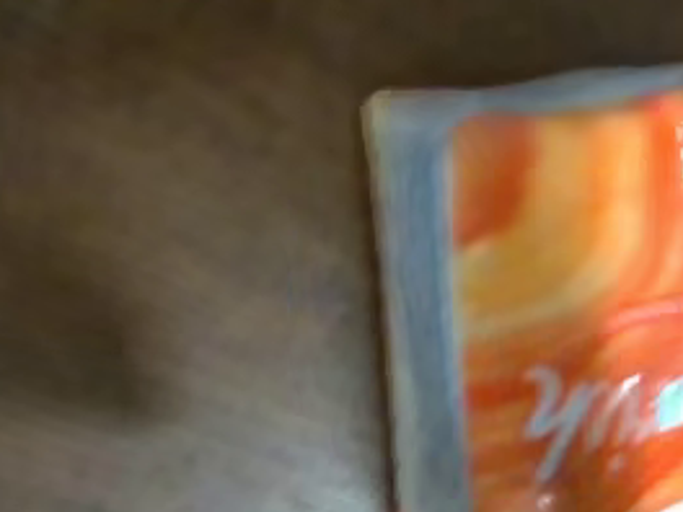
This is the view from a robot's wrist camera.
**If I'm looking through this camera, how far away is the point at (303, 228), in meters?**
about 0.109 m

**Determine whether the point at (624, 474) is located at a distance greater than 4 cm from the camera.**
yes

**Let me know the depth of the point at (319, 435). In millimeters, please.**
about 116 mm

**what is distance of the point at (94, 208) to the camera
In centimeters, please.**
about 10.3 cm

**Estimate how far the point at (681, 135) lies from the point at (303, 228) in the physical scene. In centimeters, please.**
about 4.8 cm

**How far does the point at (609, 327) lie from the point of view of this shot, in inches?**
about 3.3 in

